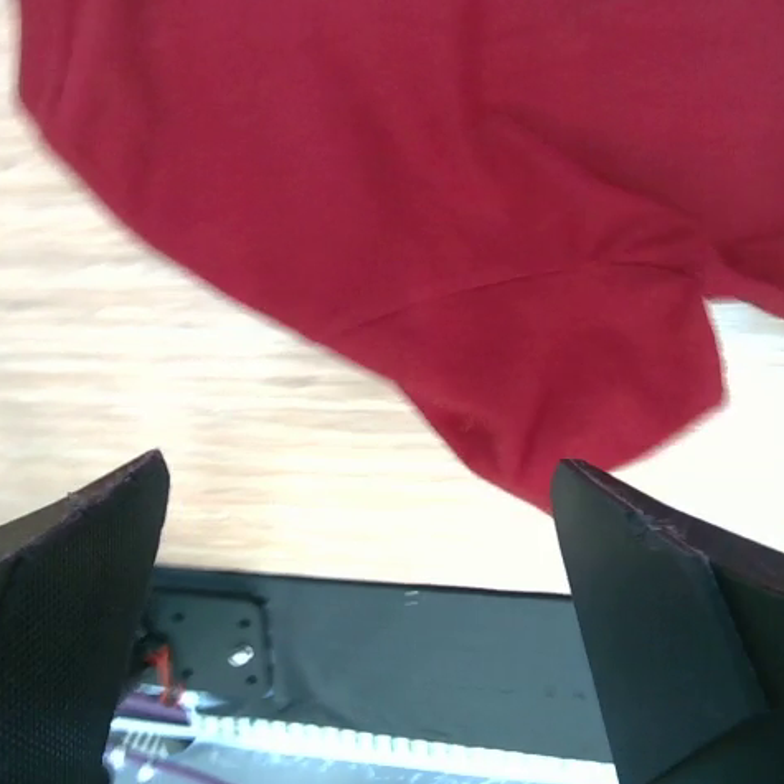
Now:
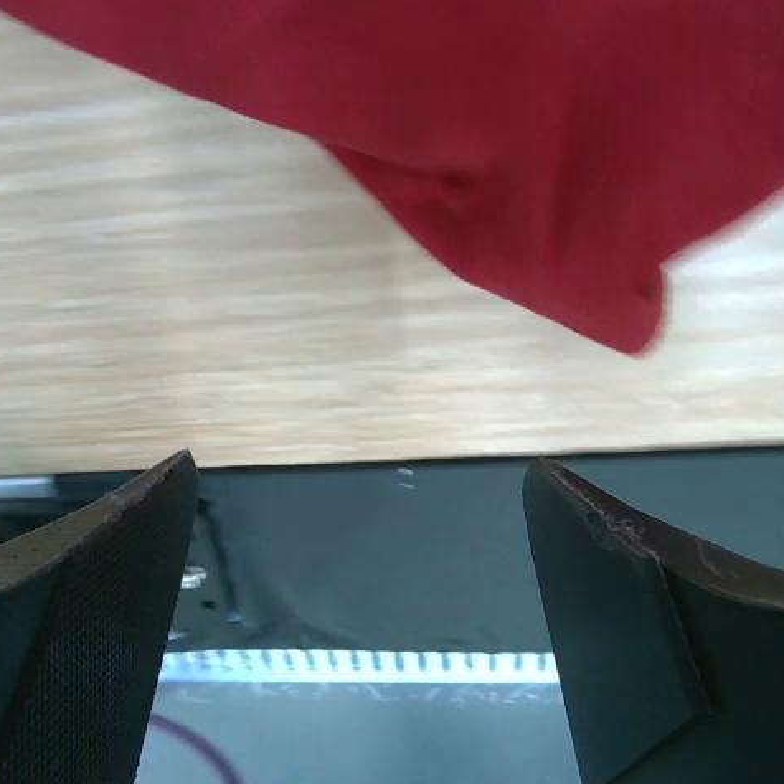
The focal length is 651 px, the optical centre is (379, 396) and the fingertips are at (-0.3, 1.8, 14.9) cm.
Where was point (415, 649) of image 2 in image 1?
[407, 736]
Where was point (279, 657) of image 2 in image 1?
[299, 730]
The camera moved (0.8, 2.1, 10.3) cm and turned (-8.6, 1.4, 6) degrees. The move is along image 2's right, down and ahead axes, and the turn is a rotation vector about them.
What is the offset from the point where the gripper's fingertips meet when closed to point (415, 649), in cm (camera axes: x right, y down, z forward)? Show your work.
In image 1: (407, 736)
Lens distortion: small, but there's too little parallax to triangulate reliably
Depth ≈ 30.5 cm
Right of the camera = (x − centre x) × depth / focal length = (415 − 379) × 30.5 / 651 = 1.7 cm
Down from the camera = (y − centre y) × depth / focal length = (649 − 396) × 30.5 / 651 = 11.9 cm
Offset = (right, down, depth) − fingertips = (1.7, 11.9, 30.5) − (-0.3, 1.8, 14.9) = (2.0, 10.1, 15.6) cm
Between the fingers? no
